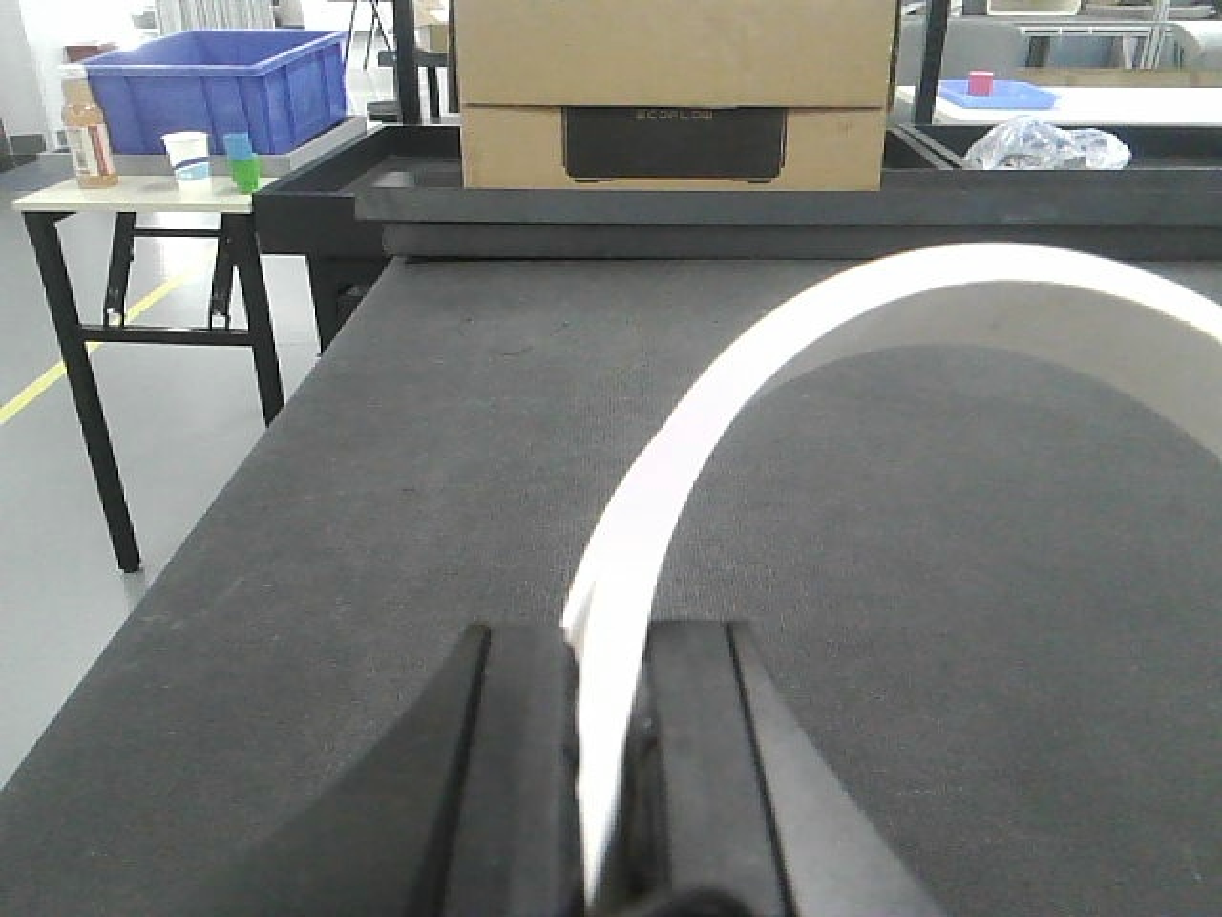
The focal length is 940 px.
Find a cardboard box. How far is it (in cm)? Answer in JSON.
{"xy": [673, 98], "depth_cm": 101.2}
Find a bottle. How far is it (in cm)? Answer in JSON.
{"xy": [86, 134], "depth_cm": 151.6}
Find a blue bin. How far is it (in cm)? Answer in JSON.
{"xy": [212, 86], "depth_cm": 157.9}
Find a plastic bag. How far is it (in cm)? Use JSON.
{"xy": [1041, 144], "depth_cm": 172.8}
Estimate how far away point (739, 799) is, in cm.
7.5
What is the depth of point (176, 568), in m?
0.55
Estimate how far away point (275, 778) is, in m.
0.41
